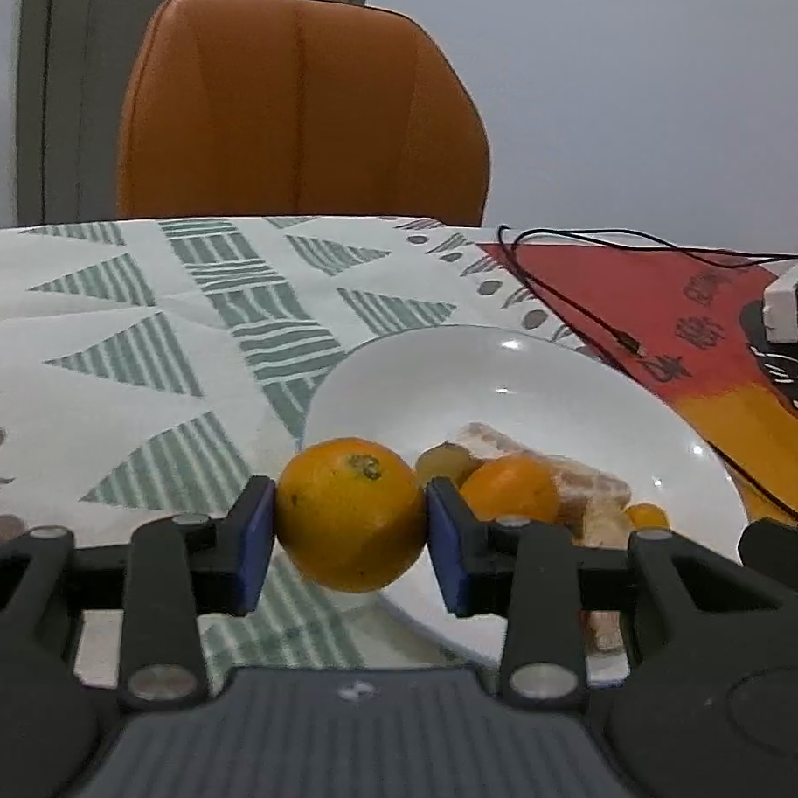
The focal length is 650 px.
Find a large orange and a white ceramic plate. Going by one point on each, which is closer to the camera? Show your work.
Large orange: pixel (349, 510), depth ≈ 13.5 cm
White ceramic plate: pixel (406, 391), depth ≈ 30.8 cm
Compare the depths: 13.5 < 30.8
Closer: large orange
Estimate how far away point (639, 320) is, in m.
0.497
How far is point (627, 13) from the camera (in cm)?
89.0
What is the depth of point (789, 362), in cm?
49.9
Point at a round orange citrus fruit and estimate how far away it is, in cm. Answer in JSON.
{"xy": [509, 486], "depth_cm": 24.2}
